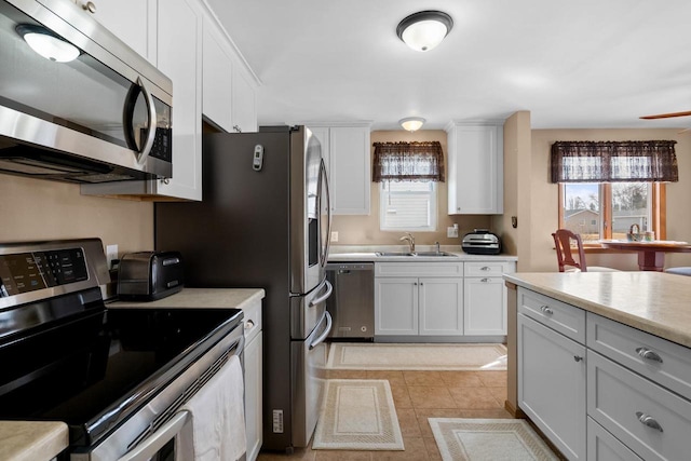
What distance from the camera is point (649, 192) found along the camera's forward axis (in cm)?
428

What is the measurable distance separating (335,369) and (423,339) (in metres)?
1.07

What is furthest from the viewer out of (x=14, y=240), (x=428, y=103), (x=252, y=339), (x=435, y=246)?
(x=435, y=246)

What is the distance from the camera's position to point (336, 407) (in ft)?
7.37

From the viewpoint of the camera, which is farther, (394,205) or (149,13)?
(394,205)

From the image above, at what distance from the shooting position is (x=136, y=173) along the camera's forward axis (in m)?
1.20

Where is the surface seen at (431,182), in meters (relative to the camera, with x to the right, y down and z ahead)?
(1.06, -0.58, 4.18)

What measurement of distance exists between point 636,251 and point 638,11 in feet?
8.96

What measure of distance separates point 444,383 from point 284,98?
278cm

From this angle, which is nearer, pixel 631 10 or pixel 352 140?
pixel 631 10

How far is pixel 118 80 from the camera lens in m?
1.02

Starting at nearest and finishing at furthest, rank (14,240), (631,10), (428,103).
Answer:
(14,240) → (631,10) → (428,103)

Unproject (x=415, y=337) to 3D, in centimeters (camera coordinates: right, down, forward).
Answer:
(71, 109, 346)

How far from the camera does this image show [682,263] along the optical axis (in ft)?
13.9

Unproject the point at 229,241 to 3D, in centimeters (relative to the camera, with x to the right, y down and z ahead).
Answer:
(-60, 6, 177)

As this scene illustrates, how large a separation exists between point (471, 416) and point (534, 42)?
2.40 meters

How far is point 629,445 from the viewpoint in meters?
1.17

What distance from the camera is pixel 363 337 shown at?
3.46m

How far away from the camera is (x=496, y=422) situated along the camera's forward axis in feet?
6.76

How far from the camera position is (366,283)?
135 inches

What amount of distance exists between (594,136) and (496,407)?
369 centimetres

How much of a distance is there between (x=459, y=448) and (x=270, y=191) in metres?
1.71

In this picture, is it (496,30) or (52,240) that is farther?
(496,30)
